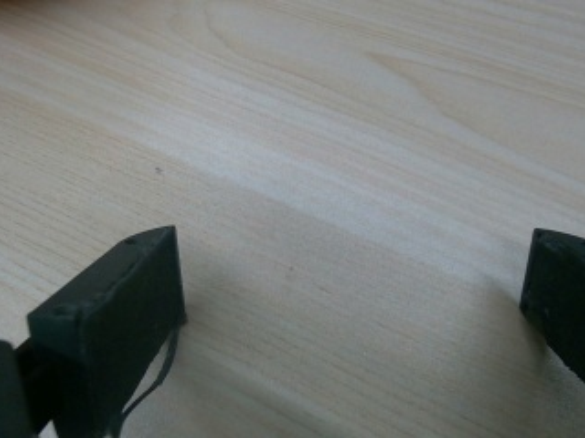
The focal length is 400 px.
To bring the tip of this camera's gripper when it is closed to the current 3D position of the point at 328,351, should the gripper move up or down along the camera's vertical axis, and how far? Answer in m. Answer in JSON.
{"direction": "down", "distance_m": 0.025}

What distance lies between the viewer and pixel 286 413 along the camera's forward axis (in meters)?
0.089

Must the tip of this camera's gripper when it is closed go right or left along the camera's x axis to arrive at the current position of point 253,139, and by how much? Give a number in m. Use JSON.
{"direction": "left", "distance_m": 0.028}

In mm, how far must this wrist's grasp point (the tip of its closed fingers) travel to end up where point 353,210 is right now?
9

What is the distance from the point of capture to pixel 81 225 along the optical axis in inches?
4.54

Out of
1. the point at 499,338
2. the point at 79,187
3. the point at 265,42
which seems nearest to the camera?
the point at 499,338

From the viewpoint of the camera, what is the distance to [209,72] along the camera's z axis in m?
0.142

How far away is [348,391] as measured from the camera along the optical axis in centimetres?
9.0

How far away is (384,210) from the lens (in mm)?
112

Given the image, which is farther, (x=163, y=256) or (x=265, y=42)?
(x=265, y=42)

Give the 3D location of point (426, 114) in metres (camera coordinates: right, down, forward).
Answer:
(0.045, -0.035, 0.129)

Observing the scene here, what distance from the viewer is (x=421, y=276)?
103mm

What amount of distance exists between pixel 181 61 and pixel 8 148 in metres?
0.063

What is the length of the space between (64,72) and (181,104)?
0.047 metres

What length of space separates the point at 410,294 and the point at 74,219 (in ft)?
0.313

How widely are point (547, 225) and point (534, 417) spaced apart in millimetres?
52

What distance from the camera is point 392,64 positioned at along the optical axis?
0.141 meters

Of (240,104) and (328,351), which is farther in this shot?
(240,104)

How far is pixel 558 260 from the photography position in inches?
2.85

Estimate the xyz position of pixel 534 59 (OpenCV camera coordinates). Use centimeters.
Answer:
(8.9, -5.9, 13.9)

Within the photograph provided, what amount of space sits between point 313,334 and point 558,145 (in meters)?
0.098

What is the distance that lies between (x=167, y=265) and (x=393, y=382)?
5.7 centimetres

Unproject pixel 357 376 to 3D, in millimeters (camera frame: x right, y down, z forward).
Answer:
(15, 37, 92)

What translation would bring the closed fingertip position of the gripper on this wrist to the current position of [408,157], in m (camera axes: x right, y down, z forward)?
(0.020, -0.025, 0.009)

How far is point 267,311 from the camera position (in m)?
0.100

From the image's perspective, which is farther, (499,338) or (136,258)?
(499,338)

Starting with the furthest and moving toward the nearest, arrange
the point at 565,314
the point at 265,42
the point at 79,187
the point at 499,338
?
the point at 265,42 → the point at 79,187 → the point at 499,338 → the point at 565,314
